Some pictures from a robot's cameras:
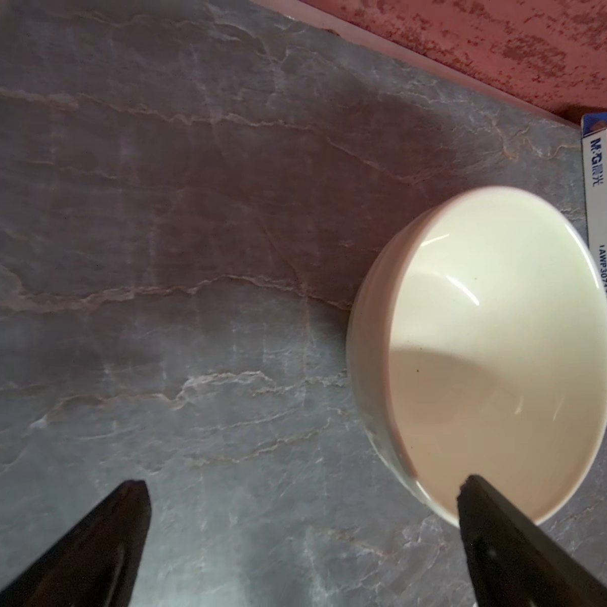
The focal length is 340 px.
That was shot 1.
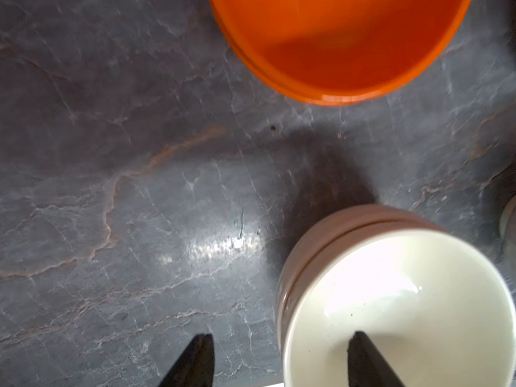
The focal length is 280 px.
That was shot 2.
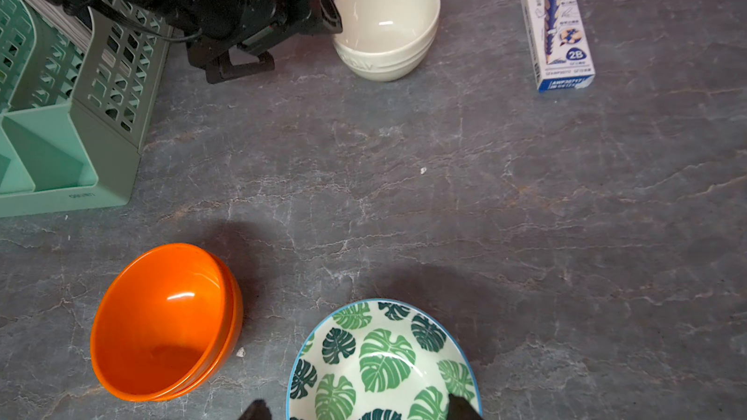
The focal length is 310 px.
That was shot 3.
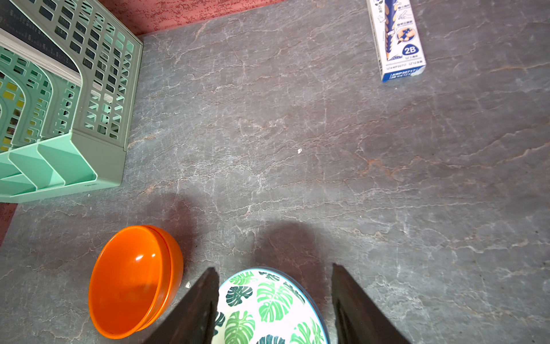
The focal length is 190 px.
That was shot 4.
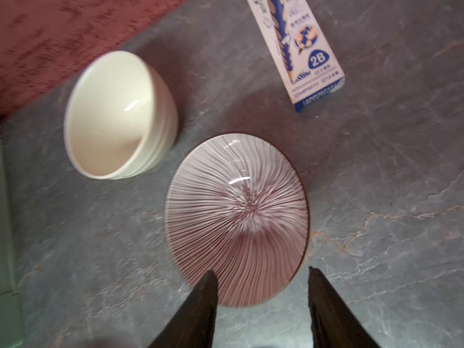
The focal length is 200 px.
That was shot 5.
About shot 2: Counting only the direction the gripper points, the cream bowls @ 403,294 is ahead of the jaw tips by 2.7 inches.
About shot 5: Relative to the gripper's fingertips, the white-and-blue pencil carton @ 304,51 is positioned 1.5 inches right, 3.9 inches up and 5.6 inches forward.
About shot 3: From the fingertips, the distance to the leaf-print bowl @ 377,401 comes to 6.2 inches.
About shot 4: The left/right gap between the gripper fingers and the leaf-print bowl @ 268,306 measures 0.2 inches left.
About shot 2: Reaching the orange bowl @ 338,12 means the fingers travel 1.3 inches right, 3.8 inches up and 4.8 inches forward.
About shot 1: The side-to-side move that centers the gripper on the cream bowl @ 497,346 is 3.8 inches right.
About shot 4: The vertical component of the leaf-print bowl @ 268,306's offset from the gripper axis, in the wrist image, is 5.5 inches down.
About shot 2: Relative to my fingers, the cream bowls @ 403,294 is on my right.
